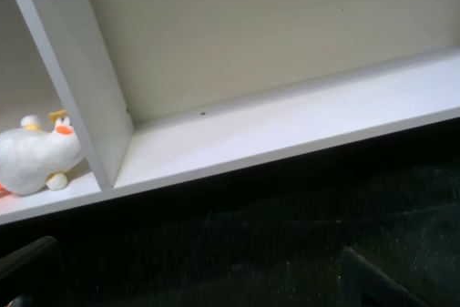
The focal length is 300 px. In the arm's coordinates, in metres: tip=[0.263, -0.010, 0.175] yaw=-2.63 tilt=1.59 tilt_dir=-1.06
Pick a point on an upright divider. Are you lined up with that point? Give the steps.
Upright divider: pixel (73, 78)
Going straight down, the gripper lands: below the image
Offset right in the image ≈ -0.122 m
Offset up in the image ≈ 0.206 m
Image right, in the arm's axes = (cos(yaw), sin(yaw)) = (cos(-2.63), sin(-2.63)) = (-0.872, -0.490)
Image up, in the arm's axes = (-sin(yaw), cos(yaw)) = (0.490, -0.872)
Move = offset right * image right + offset up * image up = -0.122 * (-0.872, -0.490) + 0.206 * (0.490, -0.872) = (0.207, -0.120) m
Target = tip + move = (0.263, -0.010) + (0.207, -0.120) = (0.470, -0.130) m
Distance to move = sqrt(0.207^2 + (-0.120)^2) = 0.239 m
Lined up (within 0.02 m)? 0.239 >= 0.02, so no
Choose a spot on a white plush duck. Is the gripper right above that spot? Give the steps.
White plush duck: pixel (27, 156)
Going straight down, the gripper lands: below the image
Offset right in the image ≈ -0.207 m
Offset up in the image ≈ 0.205 m
Image right, in the arm's axes = (cos(yaw), sin(yaw)) = (cos(-2.63), sin(-2.63)) = (-0.872, -0.490)
Image up, in the arm's axes = (-sin(yaw), cos(yaw)) = (0.490, -0.872)
Move = offset right * image right + offset up * image up = -0.207 * (-0.872, -0.490) + 0.205 * (0.490, -0.872) = (0.281, -0.077) m
Target = tip + move = (0.263, -0.010) + (0.281, -0.077) = (0.544, -0.087) m
Distance to move = sqrt(0.281^2 + (-0.077)^2) = 0.291 m
Lined up (within 0.02 m)? 0.291 >= 0.02, so no
